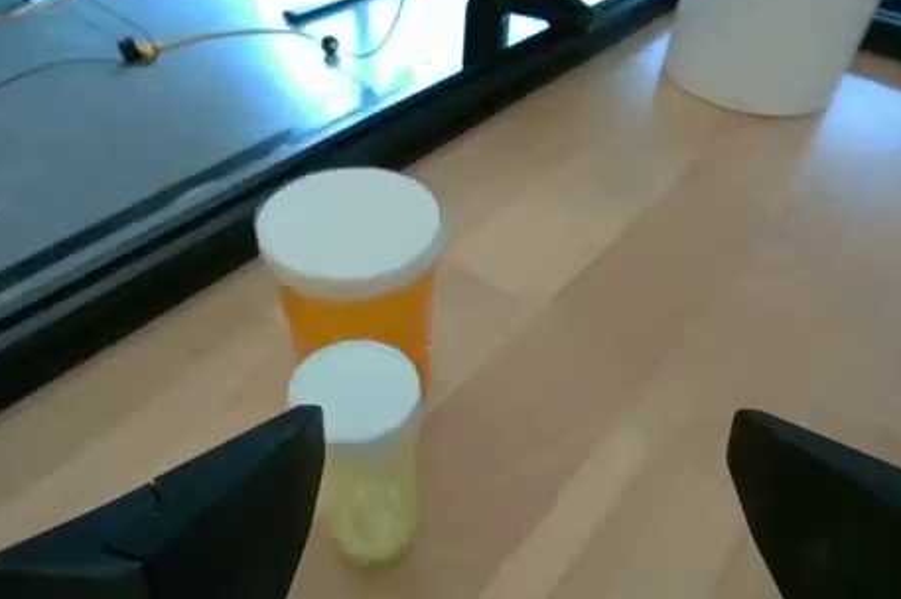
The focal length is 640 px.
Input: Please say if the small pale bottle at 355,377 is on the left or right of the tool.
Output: left
